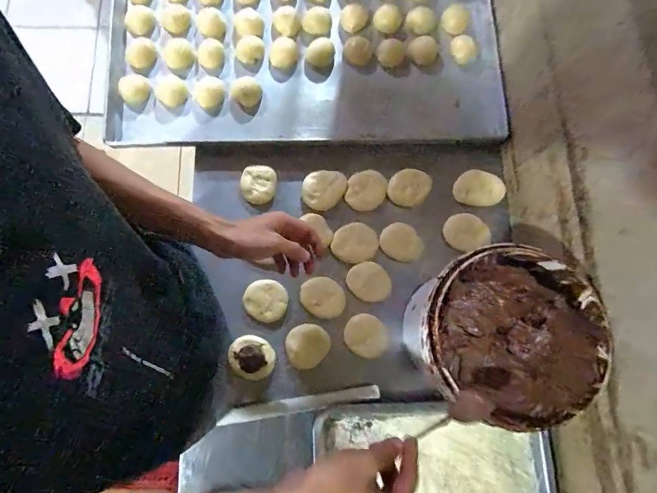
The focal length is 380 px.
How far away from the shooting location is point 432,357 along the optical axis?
1.588ft

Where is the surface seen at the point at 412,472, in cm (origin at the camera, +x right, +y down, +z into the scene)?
(7.7, 21.4, 36.7)

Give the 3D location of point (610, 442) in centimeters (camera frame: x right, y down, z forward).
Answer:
(35.1, 24.7, 51.8)

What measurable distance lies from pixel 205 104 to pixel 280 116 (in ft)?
0.466

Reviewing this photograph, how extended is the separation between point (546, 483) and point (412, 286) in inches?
13.10

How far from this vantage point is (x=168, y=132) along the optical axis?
653 mm

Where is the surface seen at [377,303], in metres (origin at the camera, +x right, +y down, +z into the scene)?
(0.081, 0.097, 0.656)

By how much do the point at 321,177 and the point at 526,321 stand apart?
0.378 m

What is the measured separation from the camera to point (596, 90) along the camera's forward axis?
0.592 m

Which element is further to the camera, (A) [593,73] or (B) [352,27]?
(B) [352,27]

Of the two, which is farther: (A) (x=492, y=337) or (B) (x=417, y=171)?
(B) (x=417, y=171)

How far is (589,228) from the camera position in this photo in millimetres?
553

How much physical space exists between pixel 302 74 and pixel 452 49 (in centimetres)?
29.3

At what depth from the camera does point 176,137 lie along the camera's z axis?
2.141 feet

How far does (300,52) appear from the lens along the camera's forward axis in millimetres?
712

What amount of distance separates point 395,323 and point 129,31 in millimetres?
729

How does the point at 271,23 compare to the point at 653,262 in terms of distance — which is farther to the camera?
the point at 271,23

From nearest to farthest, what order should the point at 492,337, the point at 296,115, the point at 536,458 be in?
the point at 492,337 < the point at 536,458 < the point at 296,115

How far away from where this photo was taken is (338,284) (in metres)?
0.637

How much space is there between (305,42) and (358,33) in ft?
0.341

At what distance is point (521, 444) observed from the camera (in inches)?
23.66

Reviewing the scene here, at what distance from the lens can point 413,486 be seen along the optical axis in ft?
1.169

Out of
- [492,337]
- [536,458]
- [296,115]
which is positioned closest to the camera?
[492,337]
